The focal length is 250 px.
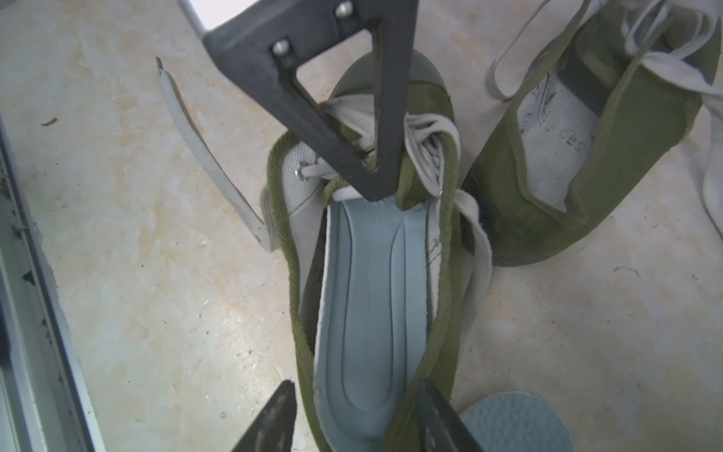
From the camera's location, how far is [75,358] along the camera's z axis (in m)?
0.18

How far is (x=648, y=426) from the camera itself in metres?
0.15

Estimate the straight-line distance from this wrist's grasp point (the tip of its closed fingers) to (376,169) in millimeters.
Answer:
81

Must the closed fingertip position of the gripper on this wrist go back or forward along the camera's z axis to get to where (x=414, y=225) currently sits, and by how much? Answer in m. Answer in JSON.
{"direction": "forward", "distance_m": 0.050}

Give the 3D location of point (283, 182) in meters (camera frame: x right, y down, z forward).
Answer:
(-0.035, -0.025, 0.120)

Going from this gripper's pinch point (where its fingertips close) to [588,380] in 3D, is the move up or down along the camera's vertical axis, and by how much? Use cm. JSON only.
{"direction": "down", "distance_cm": 3.2}

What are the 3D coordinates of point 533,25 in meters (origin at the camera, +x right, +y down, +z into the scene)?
(0.158, -0.179, 0.229)

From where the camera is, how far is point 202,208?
0.20 m

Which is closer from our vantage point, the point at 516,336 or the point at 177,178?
the point at 516,336

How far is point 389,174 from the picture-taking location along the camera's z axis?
114mm

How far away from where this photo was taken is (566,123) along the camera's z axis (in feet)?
0.60

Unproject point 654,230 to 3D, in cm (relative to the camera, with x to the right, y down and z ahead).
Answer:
(21.0, -0.6, 17.9)

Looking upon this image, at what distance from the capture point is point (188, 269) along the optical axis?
18.9 centimetres

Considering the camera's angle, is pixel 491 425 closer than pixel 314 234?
No

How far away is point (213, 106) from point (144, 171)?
3.06 inches

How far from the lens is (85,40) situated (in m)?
0.25

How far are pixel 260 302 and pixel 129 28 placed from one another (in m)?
0.30

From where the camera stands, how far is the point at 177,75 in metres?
0.24

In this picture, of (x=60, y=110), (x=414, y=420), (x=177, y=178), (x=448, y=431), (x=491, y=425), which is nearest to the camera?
(x=448, y=431)

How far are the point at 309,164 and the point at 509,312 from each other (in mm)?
156

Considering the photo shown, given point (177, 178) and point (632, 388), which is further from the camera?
point (177, 178)

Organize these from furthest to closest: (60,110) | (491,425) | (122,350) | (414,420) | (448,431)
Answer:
(60,110), (122,350), (491,425), (414,420), (448,431)

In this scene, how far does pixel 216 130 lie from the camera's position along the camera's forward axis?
0.716 ft

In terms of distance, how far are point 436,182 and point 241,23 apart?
85 mm

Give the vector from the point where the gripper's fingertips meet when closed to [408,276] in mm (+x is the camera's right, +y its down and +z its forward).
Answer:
(27, -31, 44)

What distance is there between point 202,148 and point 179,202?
0.05 m

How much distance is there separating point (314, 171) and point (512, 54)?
0.22 metres
